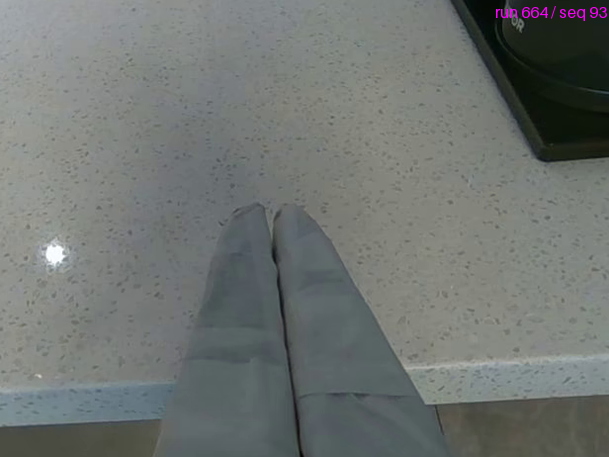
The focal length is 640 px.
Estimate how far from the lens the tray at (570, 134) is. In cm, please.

Looks like 41.5 cm.

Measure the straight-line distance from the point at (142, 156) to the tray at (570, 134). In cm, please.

~26.6 cm

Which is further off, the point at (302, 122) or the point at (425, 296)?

The point at (302, 122) is deeper.

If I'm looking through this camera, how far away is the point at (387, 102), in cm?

I'd say 46.3 cm.

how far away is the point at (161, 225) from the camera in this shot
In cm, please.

Estimated at 38.0 cm.

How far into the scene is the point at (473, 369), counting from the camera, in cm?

I'd estimate 32.2 cm.

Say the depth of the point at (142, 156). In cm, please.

Around 42.4 cm.

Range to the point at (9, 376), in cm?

The camera is 31.1 cm from the point at (9, 376).

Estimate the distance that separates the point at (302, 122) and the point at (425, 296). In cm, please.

My estimate is 16.0 cm.

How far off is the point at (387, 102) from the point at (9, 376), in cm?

Around 30.4 cm.

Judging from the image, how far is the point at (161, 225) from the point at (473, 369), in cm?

Estimated: 19.0 cm.

